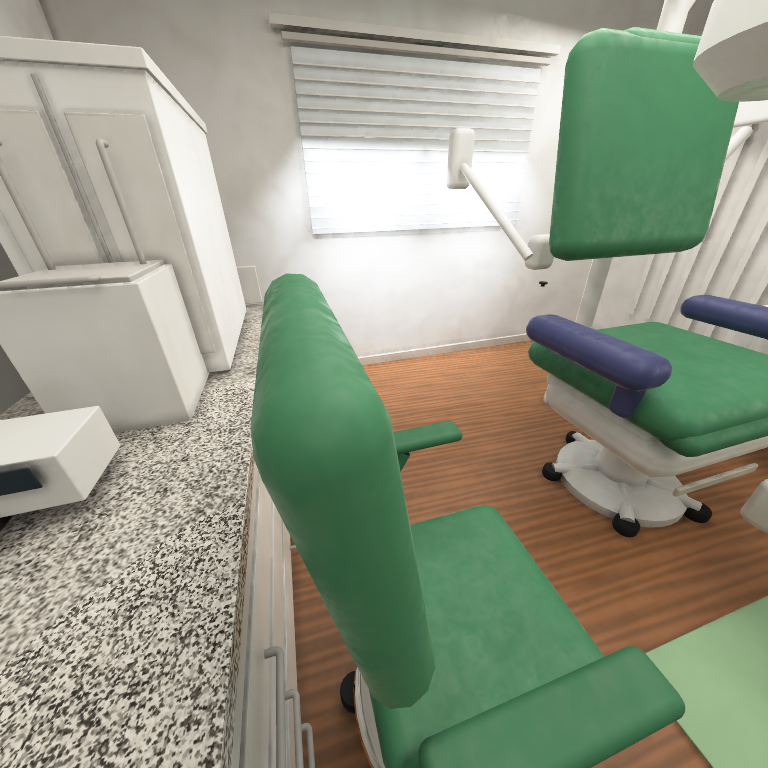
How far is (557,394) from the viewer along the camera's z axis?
1.71m

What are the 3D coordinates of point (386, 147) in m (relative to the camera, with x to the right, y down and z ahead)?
(0.020, -1.849, 2.513)

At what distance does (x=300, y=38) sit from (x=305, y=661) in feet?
11.06

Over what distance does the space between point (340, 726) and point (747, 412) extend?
177.9 cm

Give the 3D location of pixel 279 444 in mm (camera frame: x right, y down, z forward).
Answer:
(-60, 35, 185)

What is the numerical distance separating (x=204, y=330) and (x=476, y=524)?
1.11 m

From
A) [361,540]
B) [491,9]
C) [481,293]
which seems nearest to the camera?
[361,540]

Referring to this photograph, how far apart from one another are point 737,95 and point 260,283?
2.75 metres

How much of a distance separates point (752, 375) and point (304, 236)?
111.31 inches

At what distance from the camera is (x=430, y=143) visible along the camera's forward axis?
101.84 inches

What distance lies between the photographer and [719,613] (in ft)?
4.26

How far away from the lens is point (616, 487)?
1759 mm

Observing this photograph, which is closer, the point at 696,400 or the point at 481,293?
the point at 696,400

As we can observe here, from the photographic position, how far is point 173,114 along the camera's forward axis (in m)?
1.02

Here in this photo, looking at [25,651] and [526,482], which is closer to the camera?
[25,651]

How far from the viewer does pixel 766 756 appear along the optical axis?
3.139 ft

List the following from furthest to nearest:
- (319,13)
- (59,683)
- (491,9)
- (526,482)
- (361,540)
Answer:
(491,9) → (319,13) → (526,482) → (59,683) → (361,540)

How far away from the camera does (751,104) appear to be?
7.268 feet

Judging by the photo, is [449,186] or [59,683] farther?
[449,186]

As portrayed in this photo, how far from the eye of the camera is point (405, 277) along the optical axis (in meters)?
3.08

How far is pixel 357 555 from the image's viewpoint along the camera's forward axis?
0.23 meters

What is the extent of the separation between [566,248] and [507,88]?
6.720 ft

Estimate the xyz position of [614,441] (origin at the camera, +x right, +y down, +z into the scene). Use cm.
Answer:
(102.3, 25.5, 142.6)
